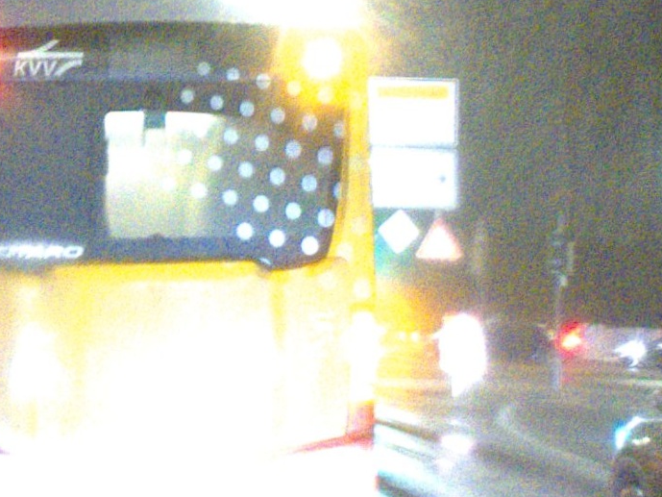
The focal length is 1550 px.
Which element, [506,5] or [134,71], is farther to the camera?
[506,5]

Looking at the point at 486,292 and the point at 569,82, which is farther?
the point at 569,82

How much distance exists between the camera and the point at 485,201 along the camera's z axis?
31433mm

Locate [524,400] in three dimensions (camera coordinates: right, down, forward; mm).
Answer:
(3111, 2359, 25797)

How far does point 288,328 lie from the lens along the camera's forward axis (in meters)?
8.17

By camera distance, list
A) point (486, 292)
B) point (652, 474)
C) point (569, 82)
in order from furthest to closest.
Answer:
point (569, 82) > point (486, 292) > point (652, 474)

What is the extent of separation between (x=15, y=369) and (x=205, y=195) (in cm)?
131

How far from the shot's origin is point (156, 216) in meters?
8.06

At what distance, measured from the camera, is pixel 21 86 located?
7.97 metres

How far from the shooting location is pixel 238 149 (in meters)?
8.17

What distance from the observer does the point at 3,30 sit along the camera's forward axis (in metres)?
7.98

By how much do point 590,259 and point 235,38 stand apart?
24.8 meters

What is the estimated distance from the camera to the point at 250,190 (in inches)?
322

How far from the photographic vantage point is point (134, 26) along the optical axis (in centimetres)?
813

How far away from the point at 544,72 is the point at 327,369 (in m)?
23.8

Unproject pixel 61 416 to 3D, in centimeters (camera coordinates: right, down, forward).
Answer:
(-139, 83, 794)

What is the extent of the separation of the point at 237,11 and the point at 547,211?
923 inches

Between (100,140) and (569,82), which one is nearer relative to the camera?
(100,140)

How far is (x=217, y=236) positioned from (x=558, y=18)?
79.0 ft

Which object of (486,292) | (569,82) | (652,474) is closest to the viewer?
(652,474)

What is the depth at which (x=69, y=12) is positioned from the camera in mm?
8013

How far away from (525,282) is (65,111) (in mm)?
17865

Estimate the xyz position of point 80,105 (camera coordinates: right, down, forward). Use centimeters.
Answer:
(-130, -71, 800)
